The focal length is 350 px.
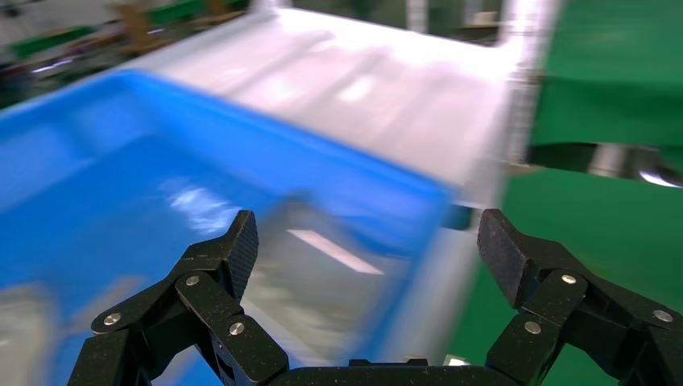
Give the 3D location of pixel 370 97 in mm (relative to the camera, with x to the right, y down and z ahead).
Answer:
(45, -160, 562)

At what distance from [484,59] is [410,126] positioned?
0.857 feet

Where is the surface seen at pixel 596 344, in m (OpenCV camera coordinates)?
(0.073, 0.042, 0.099)

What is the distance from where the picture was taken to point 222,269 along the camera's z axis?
0.390 ft

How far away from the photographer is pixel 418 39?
0.721 m

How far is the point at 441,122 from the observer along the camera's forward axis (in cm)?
48.4

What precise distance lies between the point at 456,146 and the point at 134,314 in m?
0.408

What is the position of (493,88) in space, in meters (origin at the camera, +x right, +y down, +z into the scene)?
(0.235, -0.171, 0.545)

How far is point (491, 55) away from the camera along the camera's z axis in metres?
0.628

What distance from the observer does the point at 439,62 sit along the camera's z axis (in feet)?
2.081

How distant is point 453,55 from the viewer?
0.649 metres

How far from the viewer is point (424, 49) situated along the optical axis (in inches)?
26.80

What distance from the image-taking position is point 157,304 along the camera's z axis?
0.099 metres

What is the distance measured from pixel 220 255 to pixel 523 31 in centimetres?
69.3

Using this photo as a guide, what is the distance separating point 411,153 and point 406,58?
1.026ft

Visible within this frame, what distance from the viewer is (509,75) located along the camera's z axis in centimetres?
57.3
